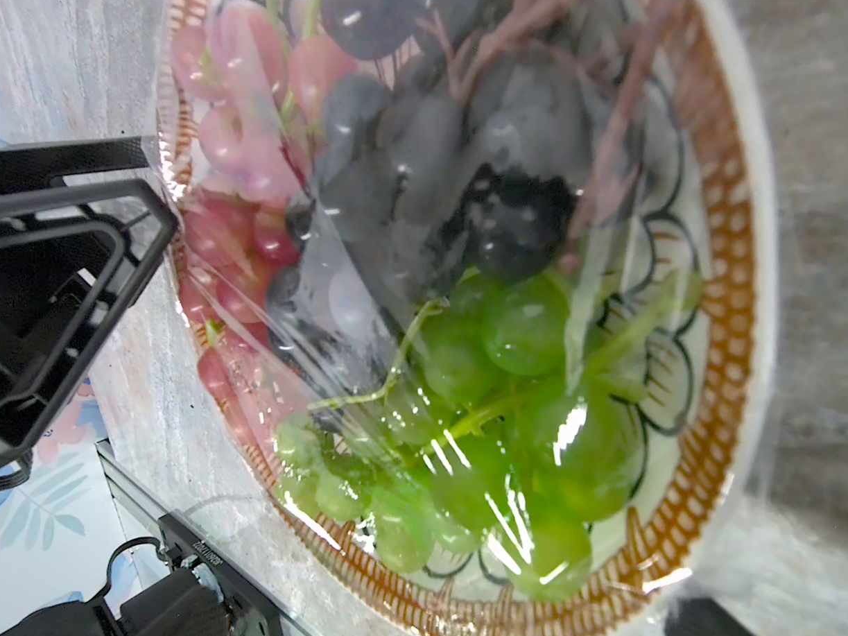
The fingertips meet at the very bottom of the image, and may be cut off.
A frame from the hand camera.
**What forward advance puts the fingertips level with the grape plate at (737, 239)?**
Approximately 0.010 metres.

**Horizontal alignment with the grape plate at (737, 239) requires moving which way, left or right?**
My answer: right.

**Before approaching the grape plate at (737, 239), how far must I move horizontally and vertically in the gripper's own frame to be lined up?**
It's 0.044 metres right and 0.069 metres up.

